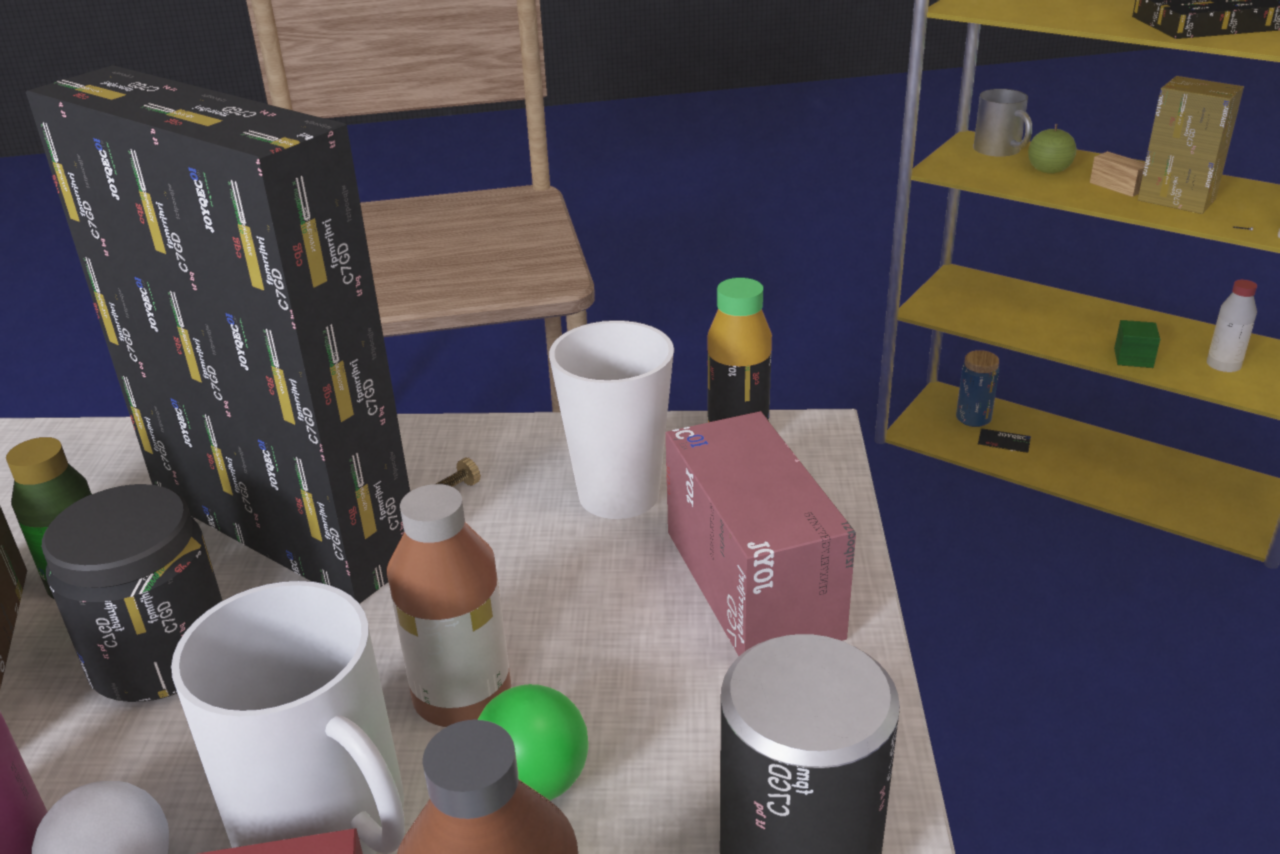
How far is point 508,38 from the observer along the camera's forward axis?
180.1cm

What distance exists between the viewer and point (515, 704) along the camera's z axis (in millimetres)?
565

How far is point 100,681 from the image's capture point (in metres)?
0.64

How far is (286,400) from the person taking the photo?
2.117ft

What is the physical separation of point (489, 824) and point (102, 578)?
31.3 centimetres

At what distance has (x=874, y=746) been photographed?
47.2 cm

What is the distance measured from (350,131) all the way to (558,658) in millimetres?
3182

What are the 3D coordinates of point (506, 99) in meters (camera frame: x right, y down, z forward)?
(-0.208, -0.510, 1.851)

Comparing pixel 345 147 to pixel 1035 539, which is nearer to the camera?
pixel 345 147

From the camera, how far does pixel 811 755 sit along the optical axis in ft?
1.53

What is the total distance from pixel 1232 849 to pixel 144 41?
10.855ft

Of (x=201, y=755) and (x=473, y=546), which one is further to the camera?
(x=473, y=546)

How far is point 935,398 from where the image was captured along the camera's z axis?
7.244ft

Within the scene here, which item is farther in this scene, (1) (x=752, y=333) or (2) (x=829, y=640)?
(1) (x=752, y=333)

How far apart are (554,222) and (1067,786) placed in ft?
3.49

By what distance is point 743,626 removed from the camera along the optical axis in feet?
2.11

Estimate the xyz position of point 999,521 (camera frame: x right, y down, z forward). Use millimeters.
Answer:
(577, 152, 1908)

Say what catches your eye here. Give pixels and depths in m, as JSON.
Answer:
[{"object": "bottle", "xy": [739, 352], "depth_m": 0.789}, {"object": "jar", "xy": [129, 585], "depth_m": 0.608}]
